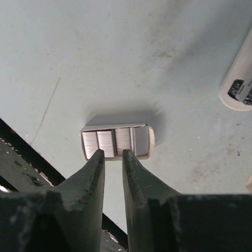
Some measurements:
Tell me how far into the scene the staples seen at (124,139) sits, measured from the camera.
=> ~0.186 metres
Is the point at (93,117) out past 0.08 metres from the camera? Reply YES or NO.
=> YES
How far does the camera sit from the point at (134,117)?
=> ~0.193 metres
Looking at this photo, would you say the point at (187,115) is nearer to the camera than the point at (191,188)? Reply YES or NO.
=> YES
